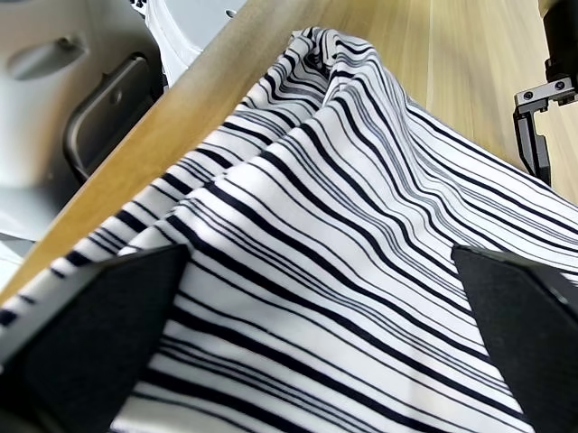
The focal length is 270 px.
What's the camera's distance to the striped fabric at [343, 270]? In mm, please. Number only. 133
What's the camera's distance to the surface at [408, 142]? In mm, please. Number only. 193
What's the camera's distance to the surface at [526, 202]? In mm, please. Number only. 219
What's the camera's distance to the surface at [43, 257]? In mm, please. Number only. 89
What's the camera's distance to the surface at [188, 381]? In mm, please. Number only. 80
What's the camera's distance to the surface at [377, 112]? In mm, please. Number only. 174
